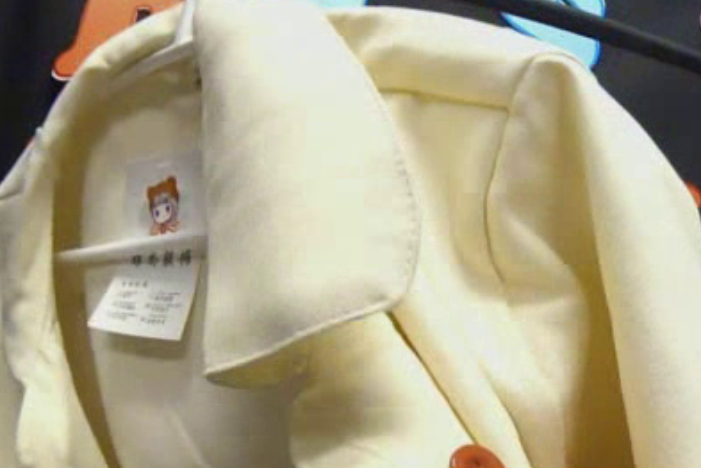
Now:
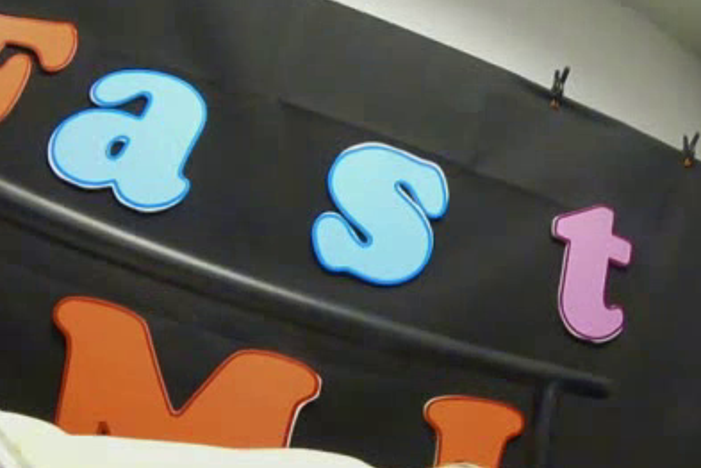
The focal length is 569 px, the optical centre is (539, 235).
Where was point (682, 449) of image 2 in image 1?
out of view
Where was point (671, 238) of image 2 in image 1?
out of view
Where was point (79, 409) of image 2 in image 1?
hidden
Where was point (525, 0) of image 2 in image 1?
out of view
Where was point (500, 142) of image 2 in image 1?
out of view
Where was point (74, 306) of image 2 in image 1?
hidden
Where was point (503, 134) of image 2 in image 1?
out of view
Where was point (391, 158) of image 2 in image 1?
out of view
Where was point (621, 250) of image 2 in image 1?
out of view
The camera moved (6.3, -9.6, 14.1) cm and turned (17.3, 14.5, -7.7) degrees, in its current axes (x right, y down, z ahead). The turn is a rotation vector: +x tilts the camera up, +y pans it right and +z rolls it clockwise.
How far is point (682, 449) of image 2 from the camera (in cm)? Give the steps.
Match in image 1: out of view, so can't triangulate
Estimated depth ~ 109.3 cm
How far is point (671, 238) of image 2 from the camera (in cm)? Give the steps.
Match in image 1: out of view, so can't triangulate
Estimated depth ~ 128.9 cm
